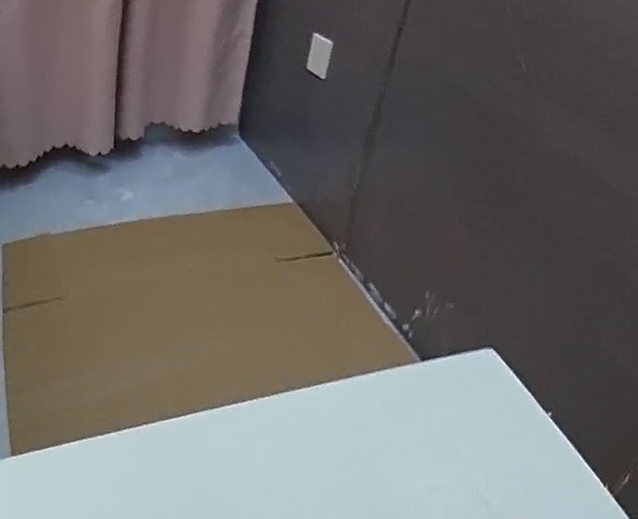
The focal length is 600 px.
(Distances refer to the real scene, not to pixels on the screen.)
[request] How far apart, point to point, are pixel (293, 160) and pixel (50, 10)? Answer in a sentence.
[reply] They're about 67.7 centimetres apart.
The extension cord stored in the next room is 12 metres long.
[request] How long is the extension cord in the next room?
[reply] 12 metres
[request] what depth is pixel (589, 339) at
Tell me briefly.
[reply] 67.5 centimetres from the camera.
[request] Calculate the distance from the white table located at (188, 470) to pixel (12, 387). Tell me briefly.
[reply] About 72.2 centimetres.
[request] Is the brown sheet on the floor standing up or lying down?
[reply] lying flat
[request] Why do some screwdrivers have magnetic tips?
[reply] A magnetic tip holds a steel screw in place so it doesn't fall off while you're positioning it.
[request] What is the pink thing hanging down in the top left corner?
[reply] a curtain
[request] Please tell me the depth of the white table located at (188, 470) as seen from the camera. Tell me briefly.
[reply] 24.9 centimetres, roughly.
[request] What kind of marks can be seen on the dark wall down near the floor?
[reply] There are pale, whitish scuffs and chips along the lower part of the wall.
